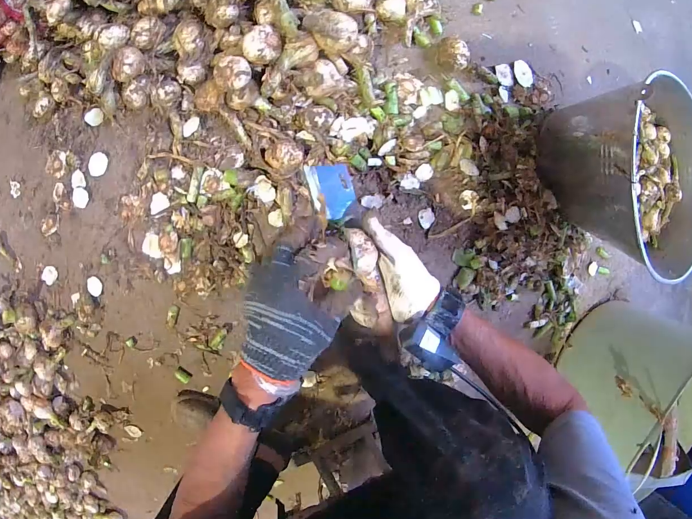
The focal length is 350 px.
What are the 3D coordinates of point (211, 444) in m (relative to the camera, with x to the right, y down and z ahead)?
(-0.139, 0.192, 0.304)

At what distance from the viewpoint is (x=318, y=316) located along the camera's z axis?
31.7 centimetres

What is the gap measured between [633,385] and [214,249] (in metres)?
0.812

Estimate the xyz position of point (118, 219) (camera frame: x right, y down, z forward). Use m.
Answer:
(-0.400, -0.078, 0.514)

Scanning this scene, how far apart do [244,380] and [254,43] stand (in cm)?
41.3

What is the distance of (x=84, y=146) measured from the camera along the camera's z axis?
47.2 centimetres

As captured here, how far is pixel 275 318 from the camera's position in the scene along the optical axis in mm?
301

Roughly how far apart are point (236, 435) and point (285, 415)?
1.174 ft

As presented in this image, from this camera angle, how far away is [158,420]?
615mm

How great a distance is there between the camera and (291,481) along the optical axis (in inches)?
27.84

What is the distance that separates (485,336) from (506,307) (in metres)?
0.333

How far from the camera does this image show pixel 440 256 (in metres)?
0.613

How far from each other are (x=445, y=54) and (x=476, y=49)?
0.361 feet

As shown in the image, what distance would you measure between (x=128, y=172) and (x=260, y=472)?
58.4 cm

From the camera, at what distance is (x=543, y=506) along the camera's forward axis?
0.535ft

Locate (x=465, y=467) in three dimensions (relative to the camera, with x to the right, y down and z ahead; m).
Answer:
(0.084, 0.137, 0.192)

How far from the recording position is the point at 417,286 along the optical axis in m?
0.383

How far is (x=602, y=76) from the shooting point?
587mm
